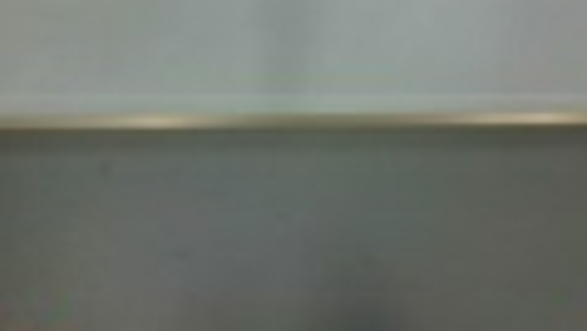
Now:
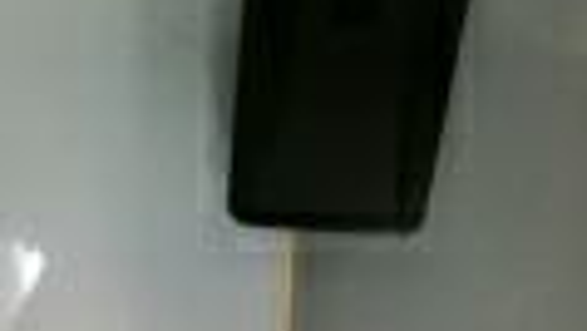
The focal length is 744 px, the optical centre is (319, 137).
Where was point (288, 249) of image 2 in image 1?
out of view
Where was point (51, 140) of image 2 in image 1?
out of view
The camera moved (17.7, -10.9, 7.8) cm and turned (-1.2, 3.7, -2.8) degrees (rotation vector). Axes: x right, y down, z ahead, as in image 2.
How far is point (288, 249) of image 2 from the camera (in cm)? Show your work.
Match in image 1: out of view, so can't triangulate
Estimated depth ~ 22.4 cm
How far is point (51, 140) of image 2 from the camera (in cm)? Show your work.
Match in image 1: out of view, so can't triangulate
Estimated depth ~ 20.3 cm
